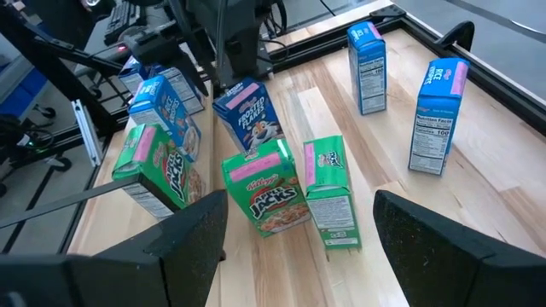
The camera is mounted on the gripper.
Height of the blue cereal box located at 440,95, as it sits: 12.7 centimetres
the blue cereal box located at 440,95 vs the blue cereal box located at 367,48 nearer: The blue cereal box located at 440,95
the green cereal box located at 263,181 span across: 7.2 centimetres
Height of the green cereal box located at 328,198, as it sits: 12.5 centimetres
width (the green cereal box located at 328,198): 4.0 centimetres
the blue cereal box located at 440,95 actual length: 13.9 centimetres
